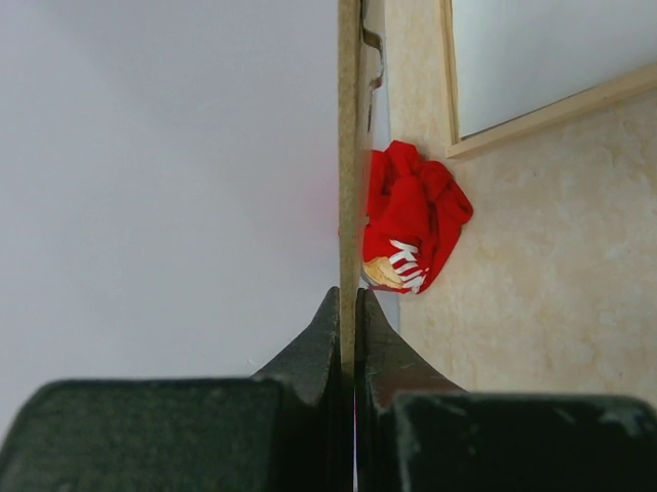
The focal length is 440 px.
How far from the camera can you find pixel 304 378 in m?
0.079

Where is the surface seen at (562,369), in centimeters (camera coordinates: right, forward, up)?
(25.3, 46.4, -13.4)

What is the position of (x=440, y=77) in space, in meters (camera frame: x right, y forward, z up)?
(0.160, 0.619, 0.239)

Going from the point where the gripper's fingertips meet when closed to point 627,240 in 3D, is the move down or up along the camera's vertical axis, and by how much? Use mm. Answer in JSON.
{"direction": "up", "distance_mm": 25}

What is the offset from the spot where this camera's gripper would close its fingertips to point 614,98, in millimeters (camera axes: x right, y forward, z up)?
(256, 243, 155)

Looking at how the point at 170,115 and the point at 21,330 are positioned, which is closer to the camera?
the point at 21,330

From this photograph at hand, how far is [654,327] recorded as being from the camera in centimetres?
37.4

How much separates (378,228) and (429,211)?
0.075m

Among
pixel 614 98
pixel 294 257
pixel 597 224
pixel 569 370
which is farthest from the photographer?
pixel 294 257

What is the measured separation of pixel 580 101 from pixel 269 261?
48.5 cm

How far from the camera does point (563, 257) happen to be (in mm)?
459

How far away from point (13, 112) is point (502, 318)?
673mm

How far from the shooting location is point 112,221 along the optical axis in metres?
0.630

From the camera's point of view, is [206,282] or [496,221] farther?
[206,282]

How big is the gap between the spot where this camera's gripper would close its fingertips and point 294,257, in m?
0.591

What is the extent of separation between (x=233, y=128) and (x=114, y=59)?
18.4 cm

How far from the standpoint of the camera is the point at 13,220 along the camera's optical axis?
22.91 inches

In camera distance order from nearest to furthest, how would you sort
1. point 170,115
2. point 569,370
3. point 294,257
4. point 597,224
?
point 597,224 → point 569,370 → point 170,115 → point 294,257

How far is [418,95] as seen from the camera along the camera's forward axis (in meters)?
0.687

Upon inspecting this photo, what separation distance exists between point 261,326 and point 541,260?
0.428 metres

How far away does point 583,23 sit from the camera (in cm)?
42.3

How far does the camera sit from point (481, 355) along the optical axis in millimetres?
579

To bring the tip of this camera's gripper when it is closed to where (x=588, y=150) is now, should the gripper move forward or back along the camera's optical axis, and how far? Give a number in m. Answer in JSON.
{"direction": "forward", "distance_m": 0.276}

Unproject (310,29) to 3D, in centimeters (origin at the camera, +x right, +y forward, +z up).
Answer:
(-3.0, 75.3, 36.9)

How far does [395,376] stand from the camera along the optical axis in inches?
3.16

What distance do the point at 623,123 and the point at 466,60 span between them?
0.816ft

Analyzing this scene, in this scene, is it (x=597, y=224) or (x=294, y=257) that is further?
(x=294, y=257)
